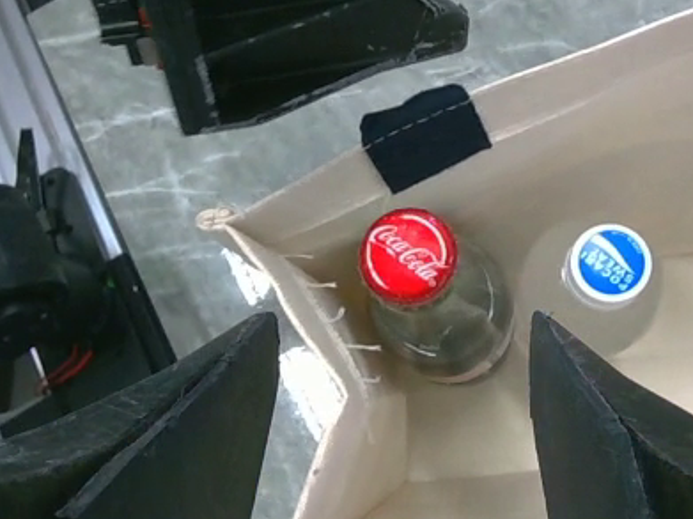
fingertip approach offset of the blue cap near [608, 263] - 77 millimetres
the red Coca-Cola cap near [412, 255] distance from lens - 186 millimetres
the blue cap near [608, 263] lateral position vs fingertips - 72 millimetres to the right
